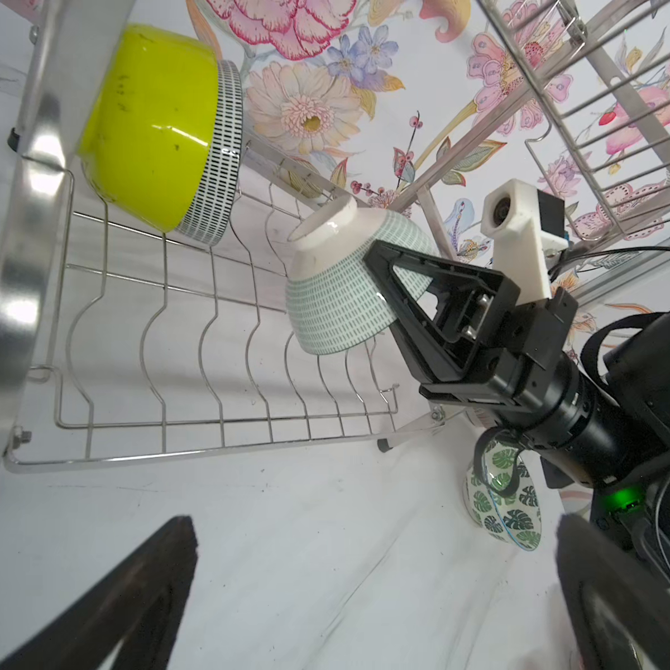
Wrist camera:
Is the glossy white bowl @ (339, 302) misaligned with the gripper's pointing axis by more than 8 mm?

yes

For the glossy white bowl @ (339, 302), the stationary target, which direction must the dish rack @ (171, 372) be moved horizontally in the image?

right

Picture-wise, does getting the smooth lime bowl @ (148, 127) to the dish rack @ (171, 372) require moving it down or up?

down

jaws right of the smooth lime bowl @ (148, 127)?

yes

